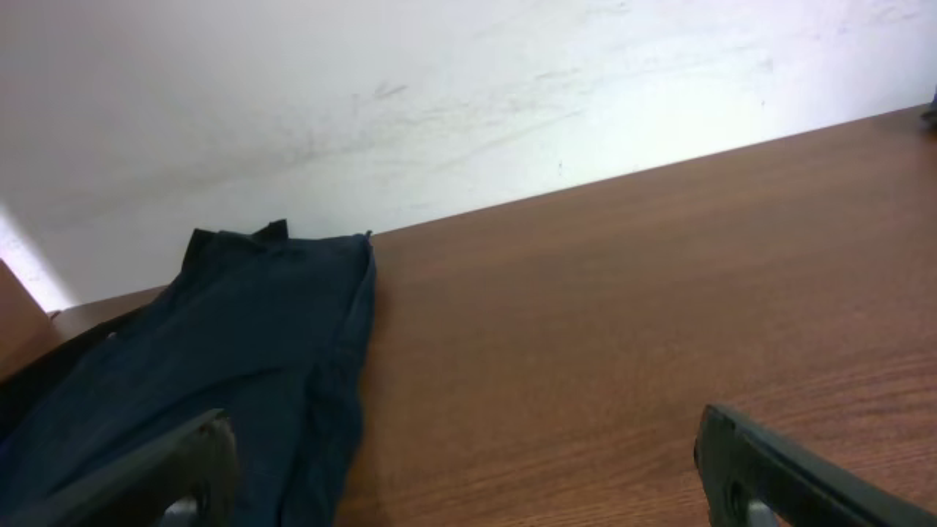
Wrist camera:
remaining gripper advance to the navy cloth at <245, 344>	9.1 inches
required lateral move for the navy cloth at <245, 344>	left
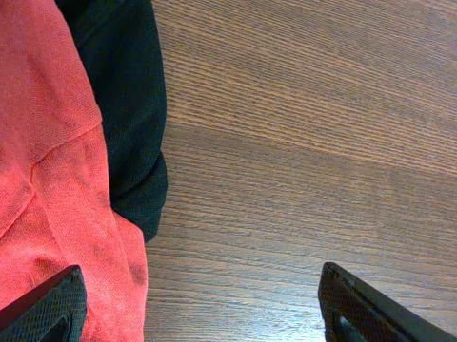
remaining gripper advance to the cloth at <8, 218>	1.5 inches
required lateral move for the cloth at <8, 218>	left
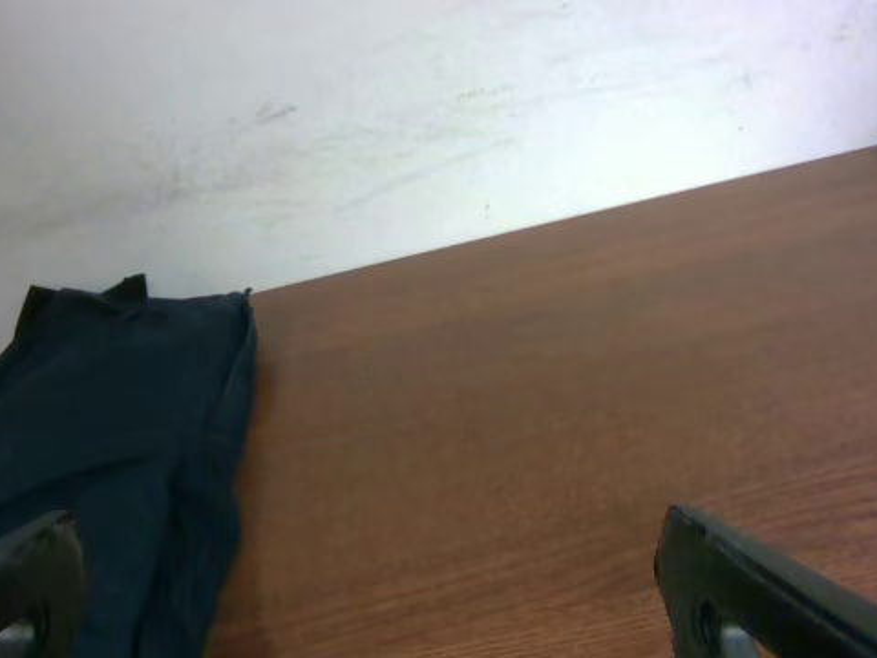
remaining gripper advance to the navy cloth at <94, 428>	9.1 inches
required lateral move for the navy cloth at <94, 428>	left
